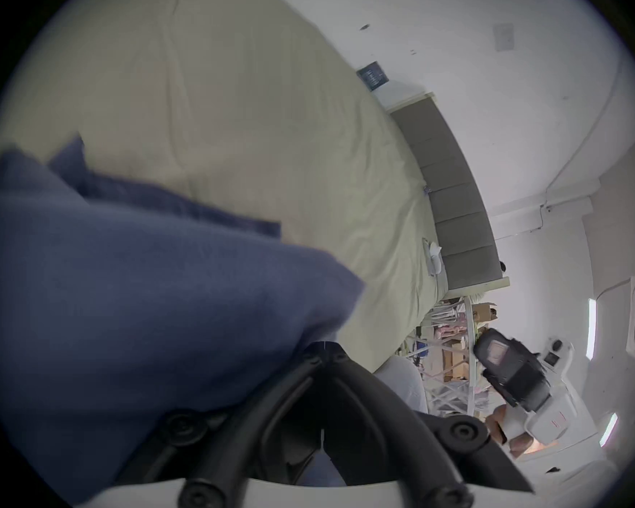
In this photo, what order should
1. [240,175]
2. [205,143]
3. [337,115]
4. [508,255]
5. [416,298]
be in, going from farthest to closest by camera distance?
1. [508,255]
2. [416,298]
3. [337,115]
4. [240,175]
5. [205,143]

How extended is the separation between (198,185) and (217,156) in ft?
0.093

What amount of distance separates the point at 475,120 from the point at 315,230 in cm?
187.9

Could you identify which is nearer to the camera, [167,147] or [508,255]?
[167,147]

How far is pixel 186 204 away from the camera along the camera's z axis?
0.099 m

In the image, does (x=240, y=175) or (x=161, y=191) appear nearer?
(x=161, y=191)

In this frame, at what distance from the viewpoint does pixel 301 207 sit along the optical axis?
0.180 m

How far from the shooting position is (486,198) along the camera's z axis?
57.01 inches

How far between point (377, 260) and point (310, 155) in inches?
6.86

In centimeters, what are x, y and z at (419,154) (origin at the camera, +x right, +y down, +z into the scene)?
(53.8, -53.8, 93.0)

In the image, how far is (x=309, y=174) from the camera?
0.200 meters

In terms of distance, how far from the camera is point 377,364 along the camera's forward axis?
23.8cm

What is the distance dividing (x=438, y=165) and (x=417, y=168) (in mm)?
122

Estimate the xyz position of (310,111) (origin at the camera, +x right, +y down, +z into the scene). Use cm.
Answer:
(-1.1, -19.2, 23.3)

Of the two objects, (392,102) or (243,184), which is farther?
(392,102)

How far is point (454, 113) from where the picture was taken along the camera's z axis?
107.0cm

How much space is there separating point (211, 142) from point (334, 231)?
14.6 cm

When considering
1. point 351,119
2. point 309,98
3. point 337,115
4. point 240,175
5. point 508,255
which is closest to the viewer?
point 240,175

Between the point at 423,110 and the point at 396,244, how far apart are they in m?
1.093

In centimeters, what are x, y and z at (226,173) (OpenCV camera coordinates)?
(-6.2, -5.4, 12.4)

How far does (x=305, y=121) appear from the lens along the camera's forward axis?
0.216 metres

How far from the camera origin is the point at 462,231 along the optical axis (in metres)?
0.793

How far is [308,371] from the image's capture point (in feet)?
0.265
